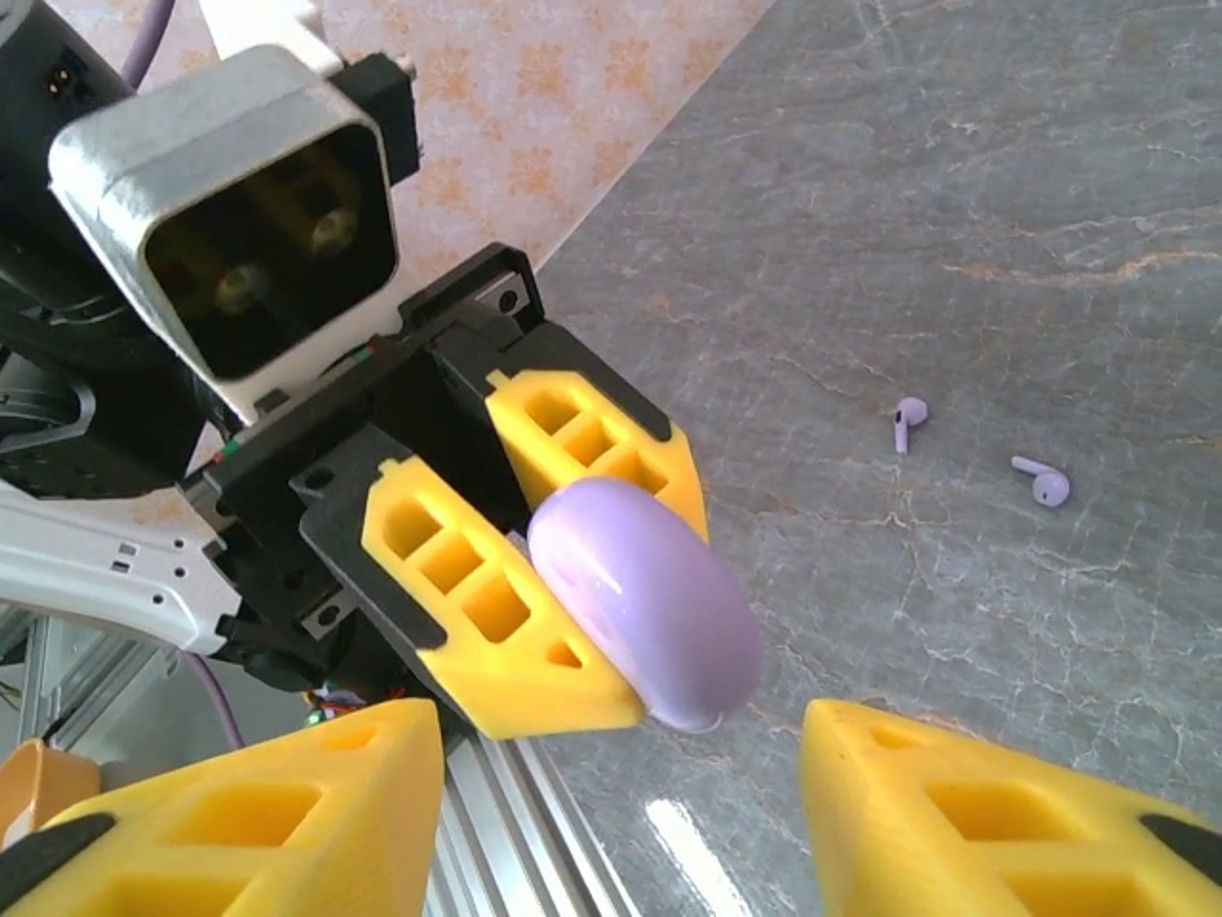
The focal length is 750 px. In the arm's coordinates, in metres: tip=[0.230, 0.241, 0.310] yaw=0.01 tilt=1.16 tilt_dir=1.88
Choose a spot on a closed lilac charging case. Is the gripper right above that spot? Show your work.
Closed lilac charging case: at (642, 602)
Spot straight below the gripper: (1032, 896)
Gap right in the image ≈ -0.006 m
Gap up in the image ≈ 0.024 m
Image right, in the arm's axes = (cos(yaw), sin(yaw)) = (cos(0.01), sin(0.01)) = (1.000, 0.010)
Image up, in the arm's axes = (-sin(yaw), cos(yaw)) = (-0.010, 1.000)
Move = gap right × image right + gap up × image up = -0.006 × (1.000, 0.010) + 0.024 × (-0.010, 1.000) = (-0.006, 0.024) m
Goal = tip + move = (0.230, 0.241) + (-0.006, 0.024) = (0.224, 0.265) m
Distance to move = √((-0.006)² + 0.024²) = 0.025 m
Lined up (within 0.02 m)? 0.025 ≥ 0.02, so no
